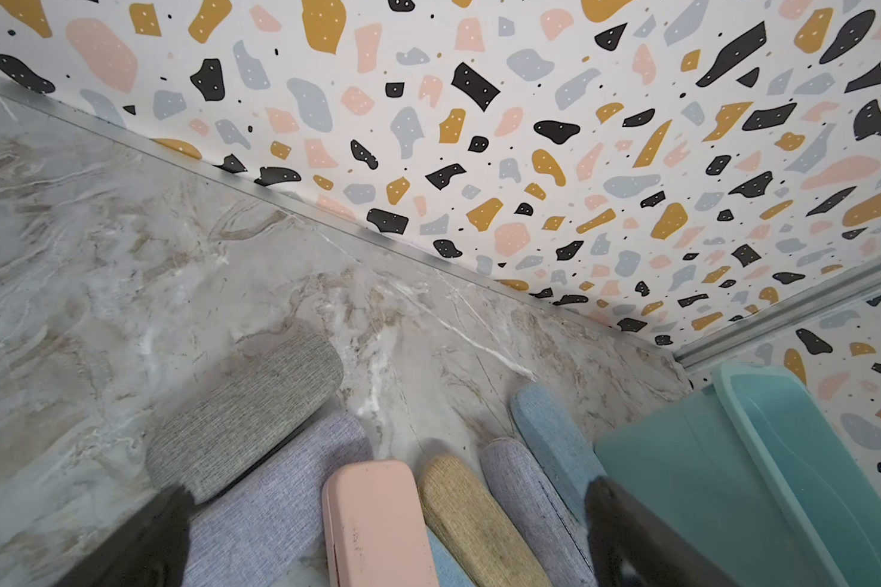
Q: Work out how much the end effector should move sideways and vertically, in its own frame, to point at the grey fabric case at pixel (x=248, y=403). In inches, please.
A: The sideways and vertical offset from the gripper's axis to the grey fabric case at pixel (x=248, y=403) is 4.0 in to the left and 4.9 in down.
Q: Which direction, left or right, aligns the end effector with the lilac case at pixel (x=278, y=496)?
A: Confirmed: left.
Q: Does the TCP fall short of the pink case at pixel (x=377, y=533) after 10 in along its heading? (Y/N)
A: N
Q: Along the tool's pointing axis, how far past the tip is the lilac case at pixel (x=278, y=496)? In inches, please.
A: I'd say 4.7 in.
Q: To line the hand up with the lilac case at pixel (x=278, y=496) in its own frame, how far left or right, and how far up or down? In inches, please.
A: The sideways and vertical offset from the gripper's axis to the lilac case at pixel (x=278, y=496) is 2.9 in to the left and 6.4 in down.
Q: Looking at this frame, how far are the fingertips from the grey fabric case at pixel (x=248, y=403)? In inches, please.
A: The fingertips are 8.9 in from the grey fabric case at pixel (x=248, y=403).
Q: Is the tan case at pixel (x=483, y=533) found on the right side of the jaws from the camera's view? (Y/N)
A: Y
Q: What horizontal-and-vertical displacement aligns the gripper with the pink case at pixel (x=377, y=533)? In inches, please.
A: Roughly 0.2 in to the left and 7.0 in down.
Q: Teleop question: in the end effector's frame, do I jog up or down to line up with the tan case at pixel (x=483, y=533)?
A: In gripper coordinates, the vertical direction toward the tan case at pixel (x=483, y=533) is down.
